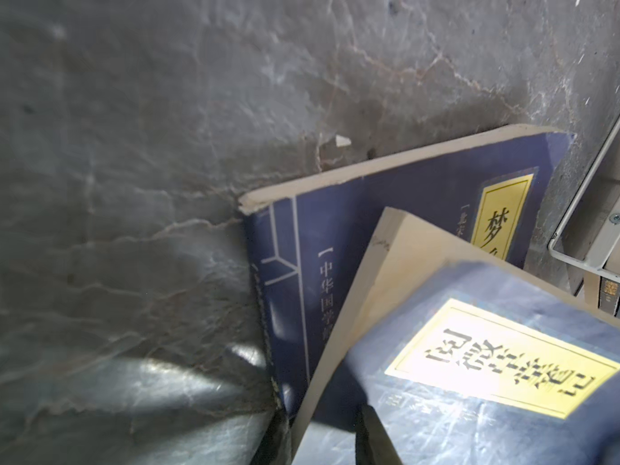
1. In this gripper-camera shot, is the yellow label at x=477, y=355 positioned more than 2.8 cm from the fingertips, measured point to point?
Yes
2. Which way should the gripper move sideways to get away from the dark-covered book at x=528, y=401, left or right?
Left
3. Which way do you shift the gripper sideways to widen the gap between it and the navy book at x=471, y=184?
Left
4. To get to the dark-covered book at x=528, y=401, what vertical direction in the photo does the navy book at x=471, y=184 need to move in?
Down
